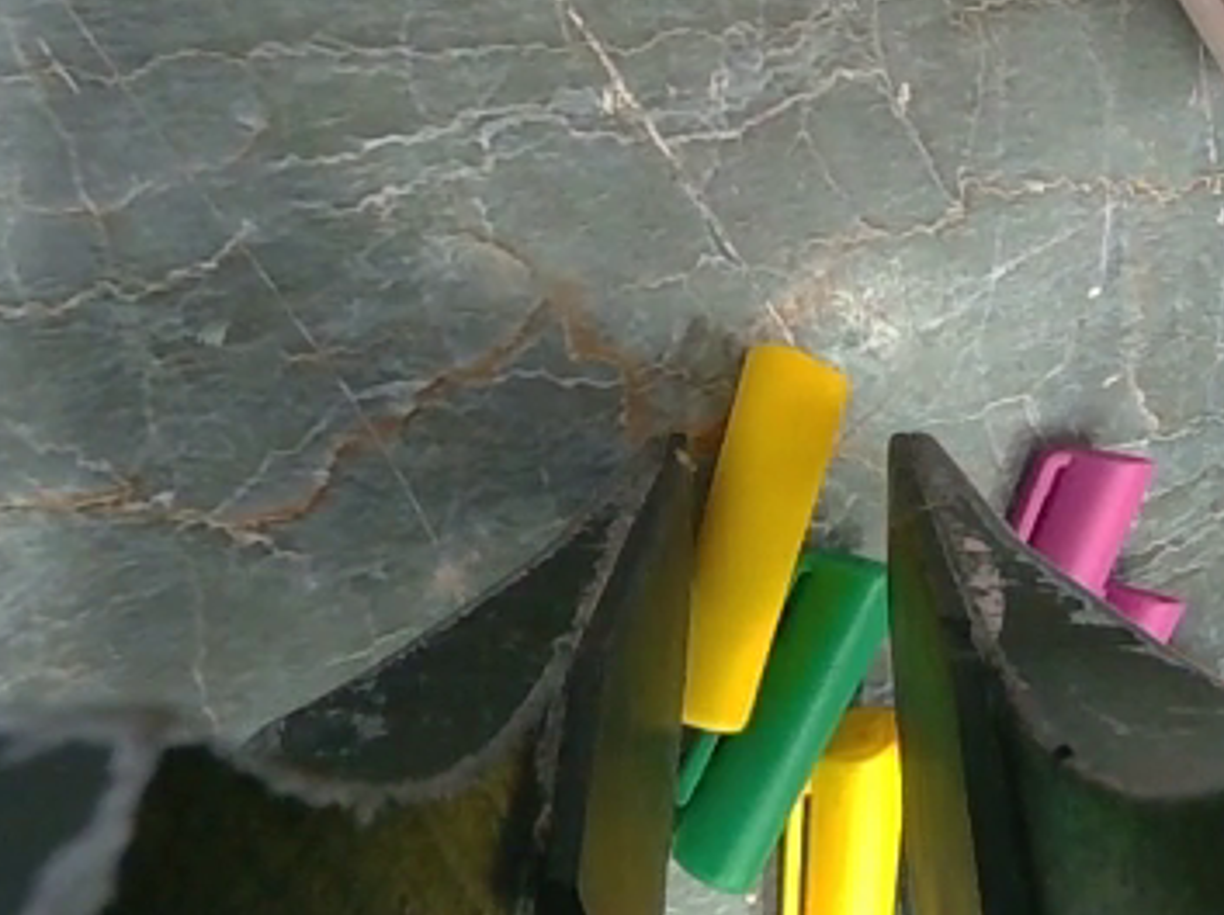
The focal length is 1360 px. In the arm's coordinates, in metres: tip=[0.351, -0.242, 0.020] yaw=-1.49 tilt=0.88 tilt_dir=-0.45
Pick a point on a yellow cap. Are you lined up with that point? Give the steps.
Yellow cap: pixel (764, 535)
Where the gripper would land if lowered vertically: (783, 463)
Error right in the image ≈ -0.004 m
Error up in the image ≈ -0.007 m
Image right, in the arm's axes = (cos(yaw), sin(yaw)) = (cos(-1.49), sin(-1.49)) = (0.081, -0.997)
Image up, in the arm's axes = (-sin(yaw), cos(yaw)) = (0.997, 0.081)
Move = error right · image right + error up · image up = -0.004 · (0.081, -0.997) + (-0.007) · (0.997, 0.081) = (-0.007, 0.003) m
Target = tip + move = (0.351, -0.242) + (-0.007, 0.003) = (0.344, -0.239) m
Distance to move = √((-0.007)² + 0.003²) = 0.008 m
Lined up (within 0.02 m)? 0.008 < 0.02, so yes
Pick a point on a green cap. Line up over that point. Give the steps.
Green cap: pixel (785, 729)
Where the gripper would land if lowered vertically: (783, 463)
Error right in the image ≈ 0.000 m
Error up in the image ≈ -0.032 m
Image right, in the arm's axes = (cos(yaw), sin(yaw)) = (cos(-1.49), sin(-1.49)) = (0.081, -0.997)
Image up, in the arm's axes = (-sin(yaw), cos(yaw)) = (0.997, 0.081)
Move = error right · image right + error up · image up = 0.000 · (0.081, -0.997) + (-0.032) · (0.997, 0.081) = (-0.032, -0.003) m
Target = tip + move = (0.351, -0.242) + (-0.032, -0.003) = (0.319, -0.245) m
Distance to move = √((-0.032)² + (-0.003)²) = 0.032 m
Lined up already (within 0.02 m)? 0.032 ≥ 0.02, so no
